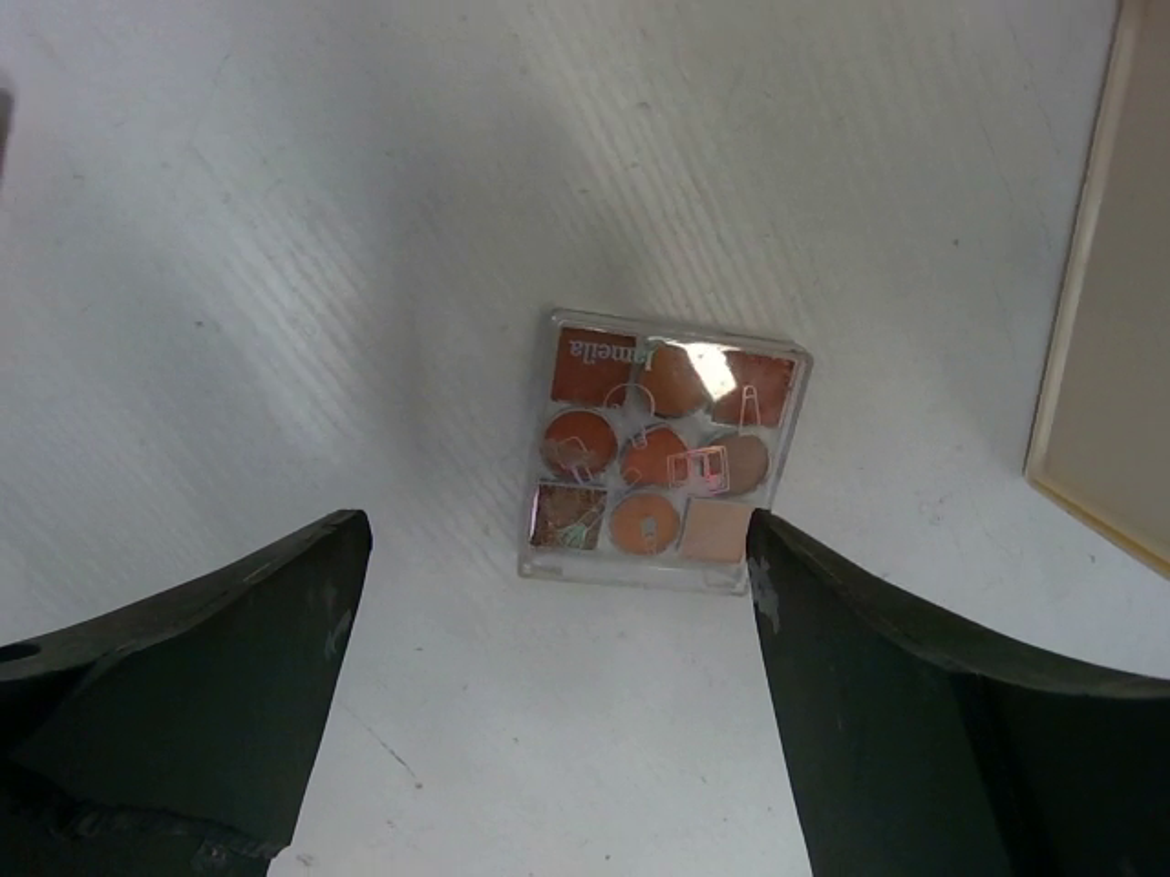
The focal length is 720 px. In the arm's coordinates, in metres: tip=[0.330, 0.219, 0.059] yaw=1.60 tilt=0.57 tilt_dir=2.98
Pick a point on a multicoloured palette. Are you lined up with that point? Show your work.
Multicoloured palette: pixel (664, 433)
Spot straight below the gripper: (543, 465)
Gap right in the picture ≈ 0.031 m
Gap up in the picture ≈ 0.008 m
Picture right, in the arm's axes = (cos(yaw), sin(yaw)) = (cos(1.60), sin(1.60)) = (-0.029, 1.000)
Picture up, in the arm's axes = (-sin(yaw), cos(yaw)) = (-1.000, -0.029)
Move = gap right × picture right + gap up × picture up = 0.031 × (-0.029, 1.000) + 0.008 × (-1.000, -0.029) = (-0.009, 0.031) m
Target = tip + move = (0.330, 0.219) + (-0.009, 0.031) = (0.321, 0.250) m
Distance to move = √((-0.009)² + 0.031²) = 0.032 m
Lined up (within 0.02 m)? 0.032 ≥ 0.02, so no
